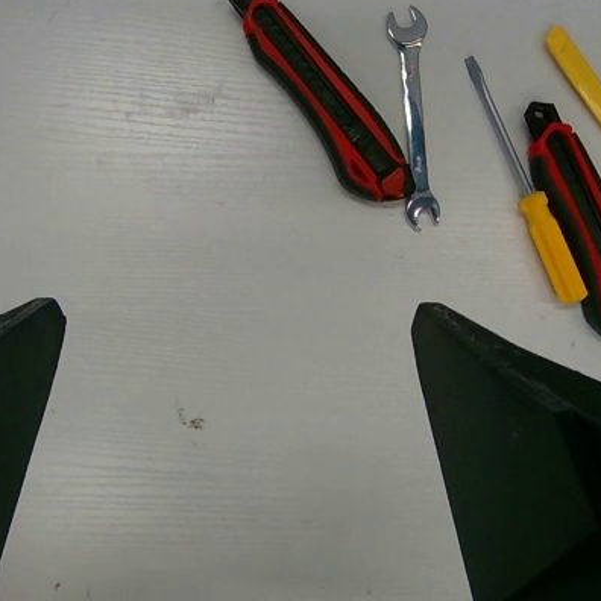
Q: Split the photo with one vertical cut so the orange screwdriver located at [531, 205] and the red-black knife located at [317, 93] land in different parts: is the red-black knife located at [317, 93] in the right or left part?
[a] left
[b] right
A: a
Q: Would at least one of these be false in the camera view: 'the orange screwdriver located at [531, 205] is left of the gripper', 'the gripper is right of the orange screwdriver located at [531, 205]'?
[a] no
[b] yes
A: b
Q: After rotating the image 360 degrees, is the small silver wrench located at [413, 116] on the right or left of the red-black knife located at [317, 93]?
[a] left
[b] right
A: b
